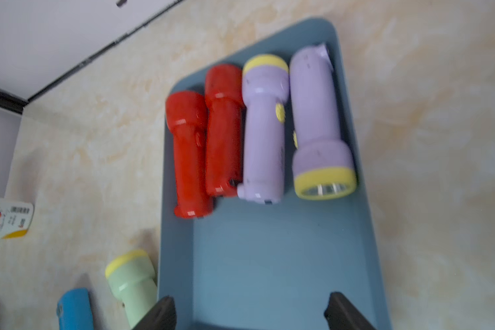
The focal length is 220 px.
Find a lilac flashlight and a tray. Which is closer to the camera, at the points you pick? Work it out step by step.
Lilac flashlight: at (324, 173), depth ≈ 15.7 cm
Tray: at (253, 265), depth ≈ 21.2 cm
Depths: 15.7 < 21.2
Closer: lilac flashlight
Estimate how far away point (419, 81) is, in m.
0.181
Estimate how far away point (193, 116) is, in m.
0.230
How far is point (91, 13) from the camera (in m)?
0.404
